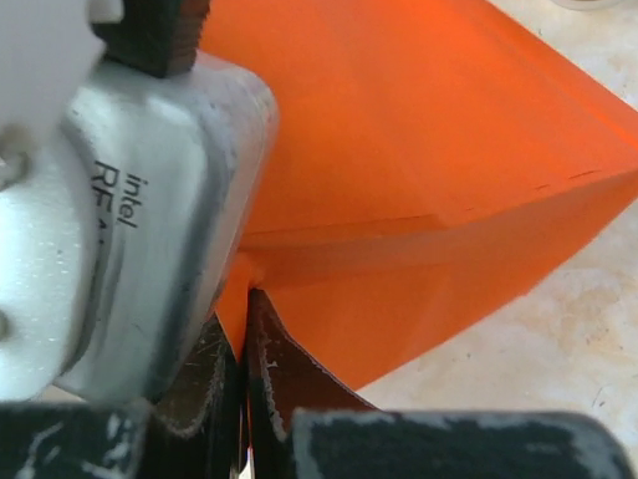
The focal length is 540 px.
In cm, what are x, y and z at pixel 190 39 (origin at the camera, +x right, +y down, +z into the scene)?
(-1.5, -2.3, 5.9)

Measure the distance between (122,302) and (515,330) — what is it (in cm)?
29.8

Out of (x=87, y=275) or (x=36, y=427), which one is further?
(x=87, y=275)

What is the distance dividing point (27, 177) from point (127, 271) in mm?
15

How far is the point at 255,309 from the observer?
0.124 m

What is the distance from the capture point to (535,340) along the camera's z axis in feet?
1.047

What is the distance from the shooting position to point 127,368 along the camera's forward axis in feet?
0.218

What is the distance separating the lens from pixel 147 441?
32 mm

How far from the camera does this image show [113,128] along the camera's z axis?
0.181ft

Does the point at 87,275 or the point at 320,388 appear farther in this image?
the point at 320,388

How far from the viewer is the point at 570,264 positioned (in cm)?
32.7

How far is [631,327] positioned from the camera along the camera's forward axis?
0.309 m

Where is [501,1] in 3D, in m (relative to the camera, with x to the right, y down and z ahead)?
(0.130, -0.171, 0.396)

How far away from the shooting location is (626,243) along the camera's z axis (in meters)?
0.323

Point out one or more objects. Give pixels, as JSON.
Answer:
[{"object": "orange bag", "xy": [429, 148]}]

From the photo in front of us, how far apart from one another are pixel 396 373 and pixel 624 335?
4.90 inches

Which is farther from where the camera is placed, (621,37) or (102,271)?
(621,37)

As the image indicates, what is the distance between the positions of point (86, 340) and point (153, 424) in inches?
1.41
